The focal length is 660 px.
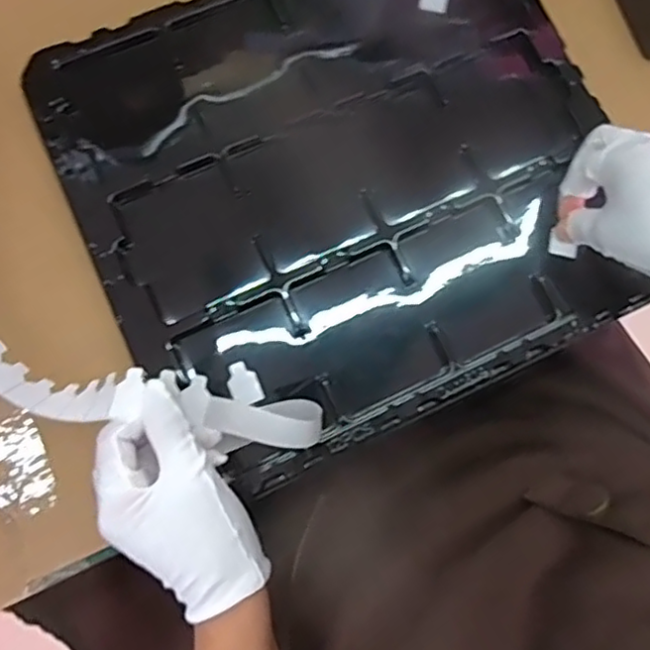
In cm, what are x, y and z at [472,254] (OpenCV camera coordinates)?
(10.4, -5.1, 46.2)

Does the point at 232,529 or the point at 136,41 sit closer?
the point at 232,529

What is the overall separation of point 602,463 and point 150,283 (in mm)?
304

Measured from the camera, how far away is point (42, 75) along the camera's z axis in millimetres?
448

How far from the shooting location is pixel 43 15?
19.42 inches

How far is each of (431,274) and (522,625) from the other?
9.18 inches

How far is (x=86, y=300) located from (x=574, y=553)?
1.113 feet

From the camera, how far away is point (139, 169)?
0.46 metres

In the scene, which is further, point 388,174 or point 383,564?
point 388,174

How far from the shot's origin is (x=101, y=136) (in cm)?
45.9

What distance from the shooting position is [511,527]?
0.35 metres

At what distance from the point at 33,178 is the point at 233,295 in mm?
175

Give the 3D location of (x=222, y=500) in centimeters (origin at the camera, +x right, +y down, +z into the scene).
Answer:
(-5.4, 9.2, 36.4)

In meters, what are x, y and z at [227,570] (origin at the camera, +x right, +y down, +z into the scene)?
(-0.051, 0.126, 0.359)

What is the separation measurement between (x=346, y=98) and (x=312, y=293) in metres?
0.14

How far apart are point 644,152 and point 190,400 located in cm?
31.4

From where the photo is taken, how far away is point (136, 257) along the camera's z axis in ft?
1.50

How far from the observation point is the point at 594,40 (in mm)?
533

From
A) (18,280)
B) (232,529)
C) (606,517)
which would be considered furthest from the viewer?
(18,280)

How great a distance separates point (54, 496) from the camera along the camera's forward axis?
45.7 centimetres

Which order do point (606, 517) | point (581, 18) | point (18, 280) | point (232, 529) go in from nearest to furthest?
point (606, 517) → point (232, 529) → point (18, 280) → point (581, 18)

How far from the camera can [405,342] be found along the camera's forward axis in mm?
473
